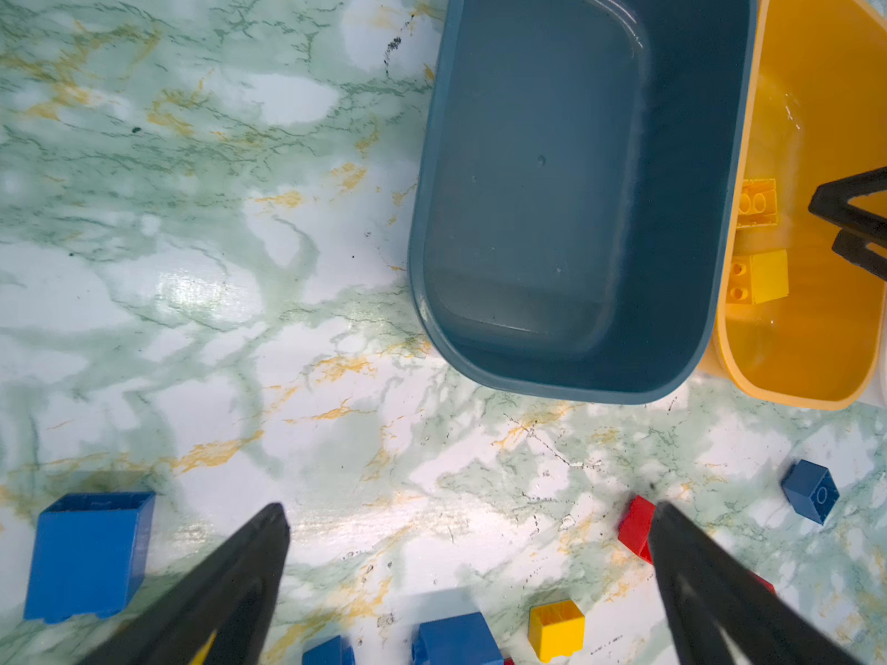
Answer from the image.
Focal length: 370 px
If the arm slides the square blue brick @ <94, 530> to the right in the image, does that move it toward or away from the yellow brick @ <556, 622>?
Toward.
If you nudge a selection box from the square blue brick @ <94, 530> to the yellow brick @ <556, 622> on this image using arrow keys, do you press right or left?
Right.
